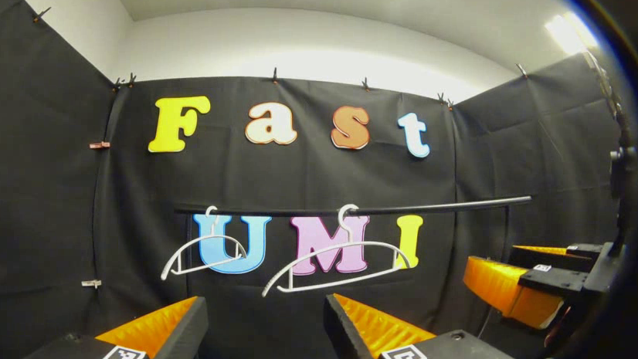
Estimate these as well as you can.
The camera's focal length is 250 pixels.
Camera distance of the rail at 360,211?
~0.468m

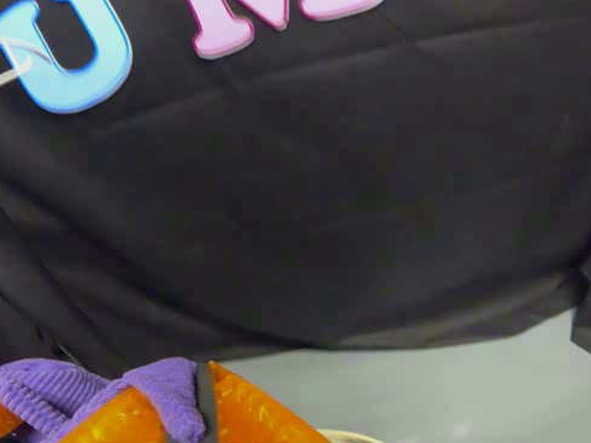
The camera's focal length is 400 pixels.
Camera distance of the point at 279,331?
~1.062m

